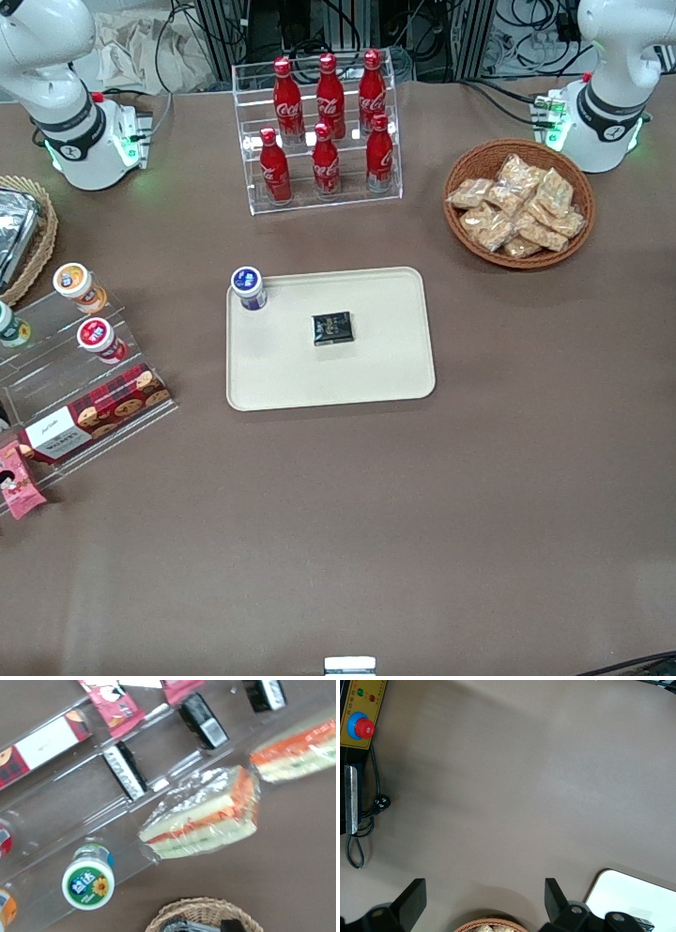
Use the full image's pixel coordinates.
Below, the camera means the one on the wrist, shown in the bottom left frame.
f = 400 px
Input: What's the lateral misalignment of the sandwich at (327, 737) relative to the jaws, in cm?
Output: Maybe 21.3 cm right.
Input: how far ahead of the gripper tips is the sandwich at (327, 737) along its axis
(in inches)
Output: About 11.0 in.
